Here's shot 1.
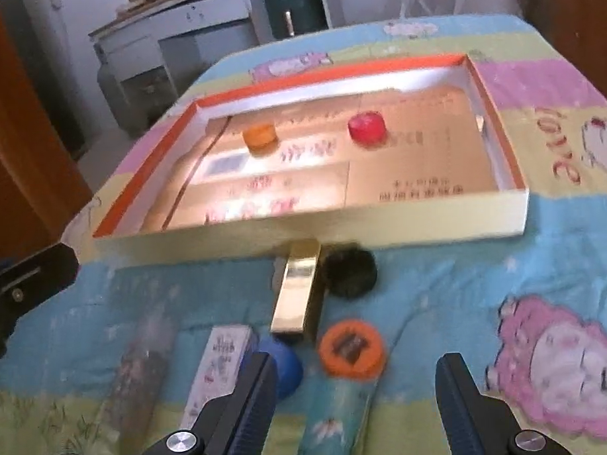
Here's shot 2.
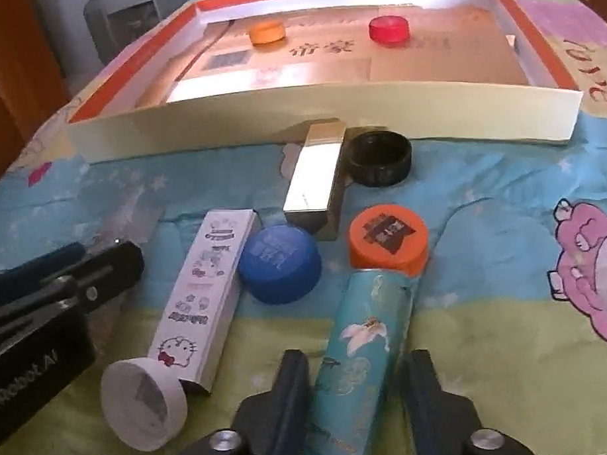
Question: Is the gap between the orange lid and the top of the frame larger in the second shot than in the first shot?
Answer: no

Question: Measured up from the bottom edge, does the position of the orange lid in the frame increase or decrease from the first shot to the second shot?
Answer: increase

